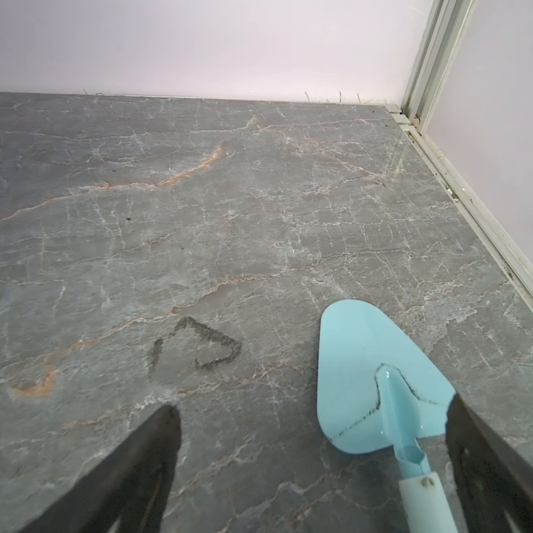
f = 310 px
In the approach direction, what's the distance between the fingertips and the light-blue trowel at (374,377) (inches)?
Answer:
2.0
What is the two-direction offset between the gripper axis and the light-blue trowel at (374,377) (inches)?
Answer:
right: 1.3, down: 1.6
